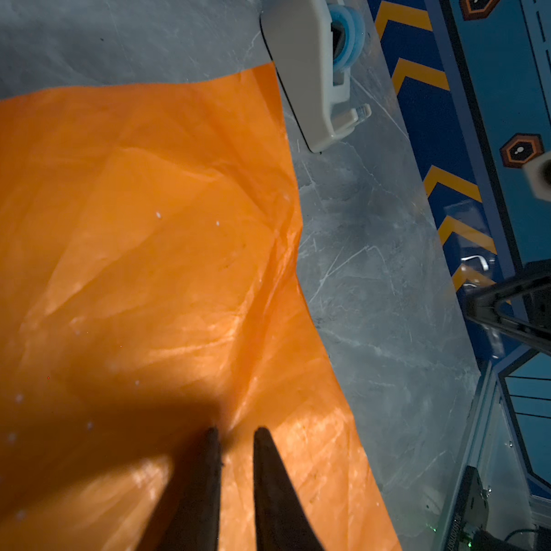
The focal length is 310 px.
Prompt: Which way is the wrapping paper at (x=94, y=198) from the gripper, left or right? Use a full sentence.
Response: Compared with the jaws, the wrapping paper at (x=94, y=198) is off to the left.

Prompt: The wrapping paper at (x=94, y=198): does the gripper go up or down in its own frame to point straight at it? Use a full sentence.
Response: In gripper coordinates, the vertical direction toward the wrapping paper at (x=94, y=198) is up.

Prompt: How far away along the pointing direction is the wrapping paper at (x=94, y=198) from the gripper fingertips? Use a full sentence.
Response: Along the gripper's pointing direction, the wrapping paper at (x=94, y=198) lies ahead of the fingertips by 11 mm.

